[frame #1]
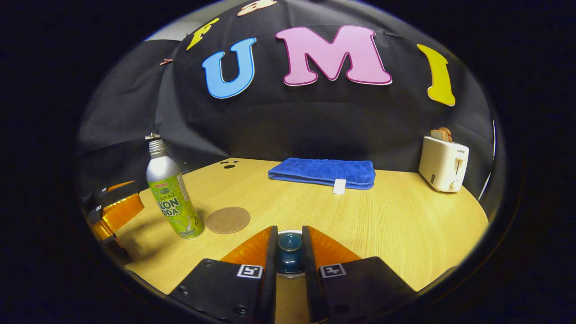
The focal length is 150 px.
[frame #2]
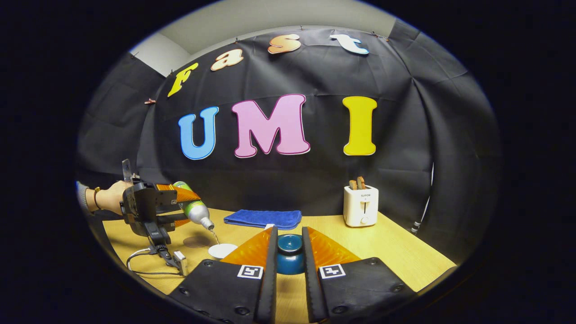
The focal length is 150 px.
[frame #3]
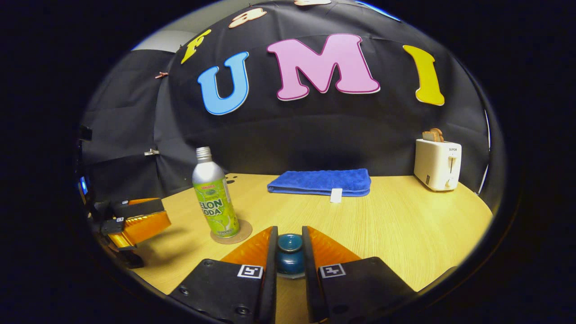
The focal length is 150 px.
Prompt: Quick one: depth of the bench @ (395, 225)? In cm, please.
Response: About 21.2 centimetres

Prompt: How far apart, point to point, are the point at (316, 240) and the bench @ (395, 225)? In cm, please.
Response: About 23.0 centimetres

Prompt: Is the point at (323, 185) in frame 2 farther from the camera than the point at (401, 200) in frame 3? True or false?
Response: True

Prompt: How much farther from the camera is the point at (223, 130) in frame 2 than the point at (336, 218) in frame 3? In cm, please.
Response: 40.8 centimetres

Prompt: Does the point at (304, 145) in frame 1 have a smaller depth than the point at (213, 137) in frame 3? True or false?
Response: True

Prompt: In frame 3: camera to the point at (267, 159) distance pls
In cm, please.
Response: About 65.6 centimetres

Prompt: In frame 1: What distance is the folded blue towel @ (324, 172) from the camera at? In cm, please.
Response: About 46.7 centimetres

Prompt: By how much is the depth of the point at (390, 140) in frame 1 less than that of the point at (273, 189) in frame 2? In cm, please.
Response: 29.1 centimetres

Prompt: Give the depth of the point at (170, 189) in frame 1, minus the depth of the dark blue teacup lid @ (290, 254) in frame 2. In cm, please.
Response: 6.9 centimetres

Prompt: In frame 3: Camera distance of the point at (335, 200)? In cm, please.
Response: About 37.8 centimetres

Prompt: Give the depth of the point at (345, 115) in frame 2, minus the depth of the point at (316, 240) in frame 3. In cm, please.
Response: 47.5 centimetres

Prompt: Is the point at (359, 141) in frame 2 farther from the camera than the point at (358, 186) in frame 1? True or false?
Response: True

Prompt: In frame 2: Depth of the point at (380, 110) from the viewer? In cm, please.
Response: About 52.6 centimetres

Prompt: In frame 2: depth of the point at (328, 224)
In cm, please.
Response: About 55.9 centimetres

